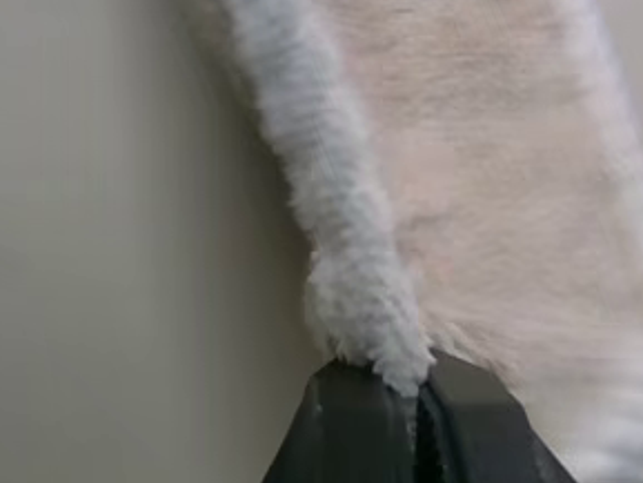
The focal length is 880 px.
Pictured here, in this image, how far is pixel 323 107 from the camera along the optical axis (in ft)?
0.309

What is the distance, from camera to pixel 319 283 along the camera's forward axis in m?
0.091

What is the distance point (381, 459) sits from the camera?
72 mm

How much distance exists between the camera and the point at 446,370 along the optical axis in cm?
8.4

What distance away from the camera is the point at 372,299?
0.087 metres

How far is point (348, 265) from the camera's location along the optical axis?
8.9 centimetres

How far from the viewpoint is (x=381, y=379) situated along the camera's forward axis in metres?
0.083

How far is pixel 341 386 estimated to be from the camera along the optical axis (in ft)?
0.268
